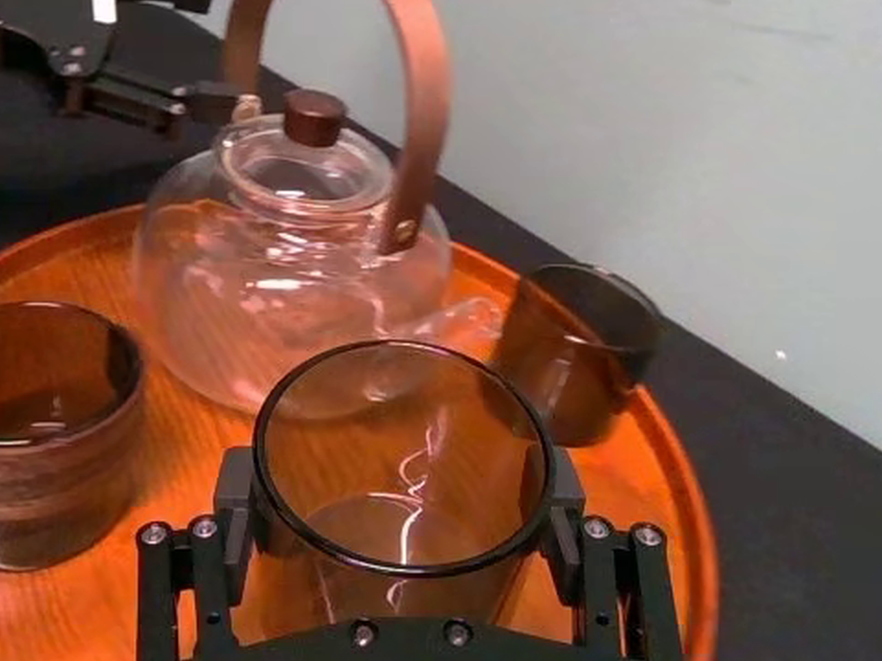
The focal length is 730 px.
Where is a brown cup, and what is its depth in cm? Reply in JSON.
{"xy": [21, 397], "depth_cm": 26.5}
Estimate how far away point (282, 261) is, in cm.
27.7
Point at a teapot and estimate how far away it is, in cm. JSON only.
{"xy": [285, 246], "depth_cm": 27.9}
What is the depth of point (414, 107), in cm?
24.4
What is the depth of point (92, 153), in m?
0.489
